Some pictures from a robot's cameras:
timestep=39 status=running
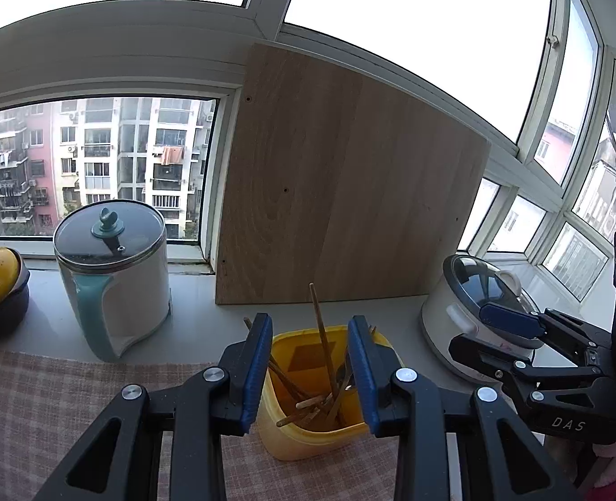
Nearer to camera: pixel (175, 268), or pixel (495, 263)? pixel (175, 268)
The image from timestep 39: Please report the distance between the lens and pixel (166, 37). 9.9 inches
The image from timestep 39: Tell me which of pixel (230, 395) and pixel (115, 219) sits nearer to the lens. pixel (230, 395)
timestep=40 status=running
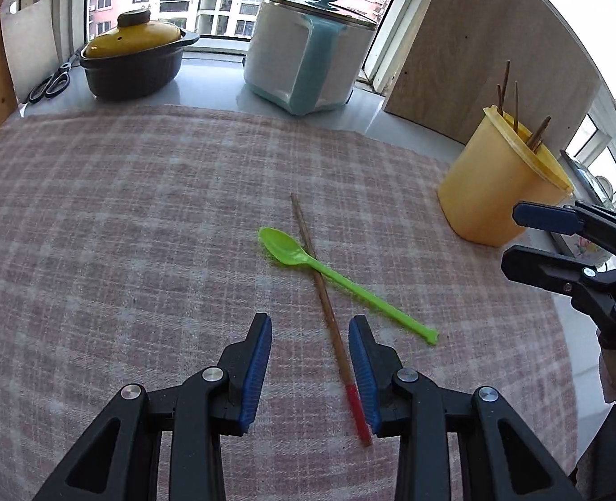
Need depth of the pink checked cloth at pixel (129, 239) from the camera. 7.3 inches
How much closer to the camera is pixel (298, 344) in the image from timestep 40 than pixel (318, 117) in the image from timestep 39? 7.2 inches
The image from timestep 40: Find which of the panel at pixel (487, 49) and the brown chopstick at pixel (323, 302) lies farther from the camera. the panel
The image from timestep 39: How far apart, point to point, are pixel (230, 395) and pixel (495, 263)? 49.9 inches
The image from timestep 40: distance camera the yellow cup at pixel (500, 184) 8.9 inches
